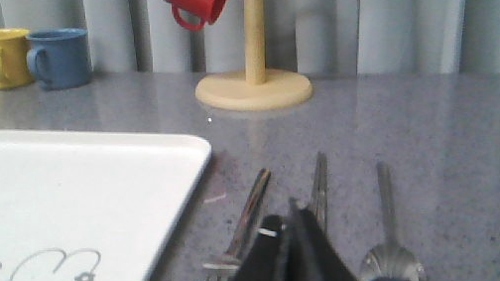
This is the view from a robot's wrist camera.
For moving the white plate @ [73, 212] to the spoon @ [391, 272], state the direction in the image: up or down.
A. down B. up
A
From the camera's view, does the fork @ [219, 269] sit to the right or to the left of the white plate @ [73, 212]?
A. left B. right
B
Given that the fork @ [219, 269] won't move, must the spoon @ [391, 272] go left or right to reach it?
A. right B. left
B
